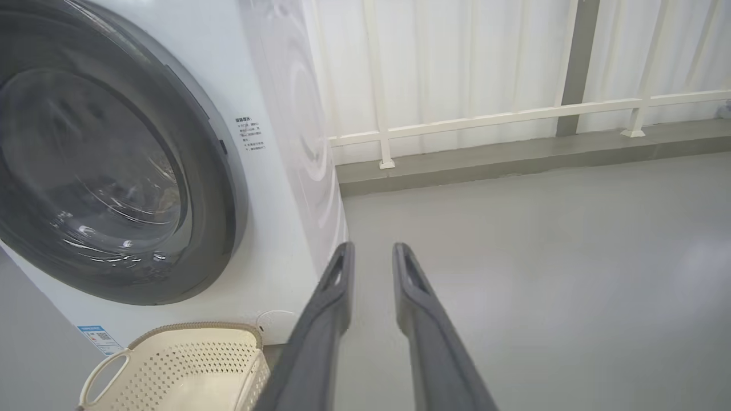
which is deeper pixel [400, 172] or pixel [169, 272]
pixel [400, 172]
Estimate, in the real 3D scene, the distance from pixel [509, 331] to pixel [400, 172].
82.8 centimeters
pixel [501, 28] or pixel [509, 387] nearer to camera
pixel [509, 387]
What is the distance between pixel [501, 28] and pixel [509, 387], measured point to point?
129.2 centimeters
